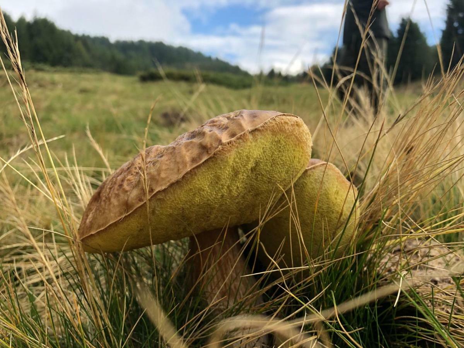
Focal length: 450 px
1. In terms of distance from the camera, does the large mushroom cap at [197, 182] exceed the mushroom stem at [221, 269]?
no
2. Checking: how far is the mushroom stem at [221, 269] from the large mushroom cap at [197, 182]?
119 millimetres
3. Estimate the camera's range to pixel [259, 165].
285 millimetres
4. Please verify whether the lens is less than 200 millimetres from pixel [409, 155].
no
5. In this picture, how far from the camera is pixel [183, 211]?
289 millimetres
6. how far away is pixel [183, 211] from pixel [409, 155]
195 millimetres
